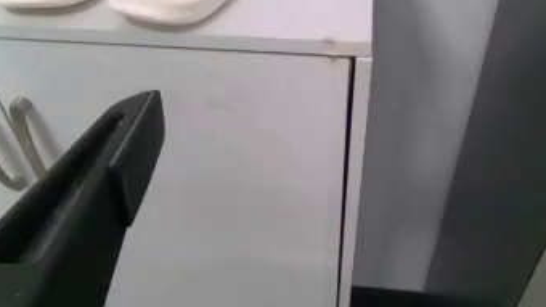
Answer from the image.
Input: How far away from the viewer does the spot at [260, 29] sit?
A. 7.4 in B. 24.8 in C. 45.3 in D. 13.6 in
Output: D
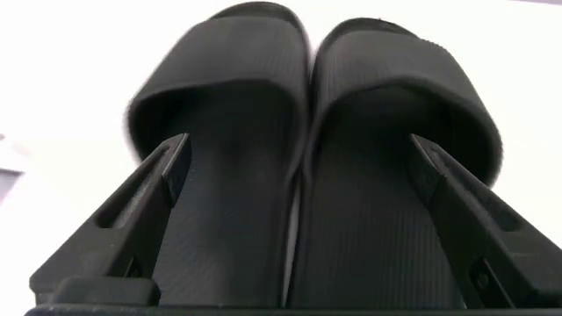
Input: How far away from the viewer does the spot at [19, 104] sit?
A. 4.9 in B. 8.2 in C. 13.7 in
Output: C
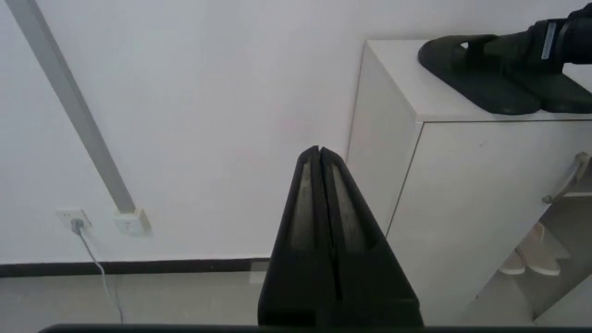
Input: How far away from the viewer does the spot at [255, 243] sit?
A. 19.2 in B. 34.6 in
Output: B
